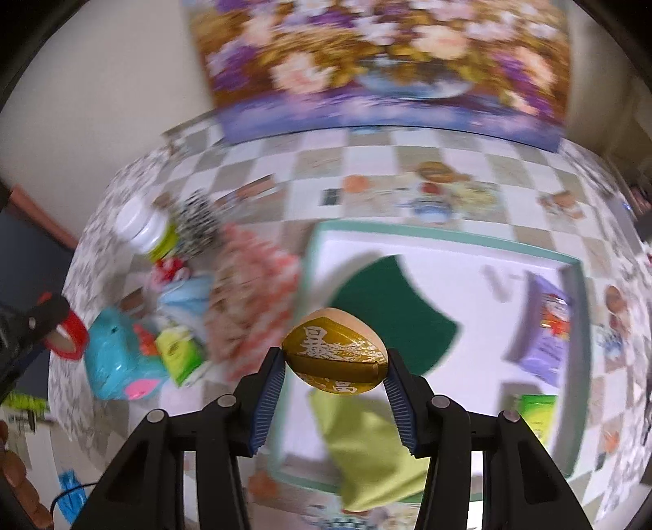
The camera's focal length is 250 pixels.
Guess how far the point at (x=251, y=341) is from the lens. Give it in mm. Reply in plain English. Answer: The distance between the lens and the point at (x=251, y=341) is 199 millimeters.
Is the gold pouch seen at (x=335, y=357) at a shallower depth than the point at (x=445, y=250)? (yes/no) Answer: yes
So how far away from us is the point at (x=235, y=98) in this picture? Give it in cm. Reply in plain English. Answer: The camera is separated from the point at (x=235, y=98) by 28.7 centimeters.
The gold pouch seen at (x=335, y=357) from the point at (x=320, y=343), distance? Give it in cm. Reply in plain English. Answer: The Euclidean distance from the gold pouch seen at (x=335, y=357) to the point at (x=320, y=343) measures 0.9 centimeters.
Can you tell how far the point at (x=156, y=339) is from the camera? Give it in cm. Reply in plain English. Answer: The point at (x=156, y=339) sits 22.6 centimeters from the camera.
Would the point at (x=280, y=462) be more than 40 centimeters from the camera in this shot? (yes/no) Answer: no
